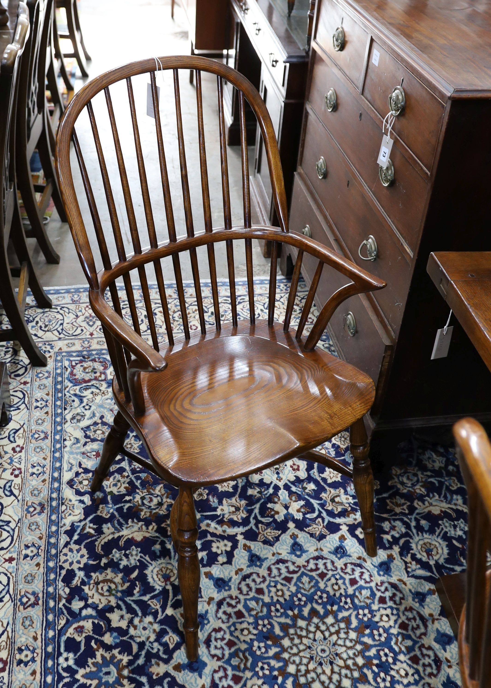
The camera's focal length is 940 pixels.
Camera-to-turned chair leg seen at (187, 565) range? Use meters. Round it. -> 1.7 m
Depth of the chair arm rest seen at (339, 263) from the viewer? Use meters. Round it. -> 1.8 m
Which has the larger distance to the camera, the spot at (194, 458) or the spot at (109, 501)? -> The spot at (109, 501)
How far off is the windsor armchair seen at (221, 362) from whoever took this picture? Use meters. Round it. -> 1.9 m
Estimate how far from the lens the saddle elm seat is. Use meters. Round it. -> 1.8 m
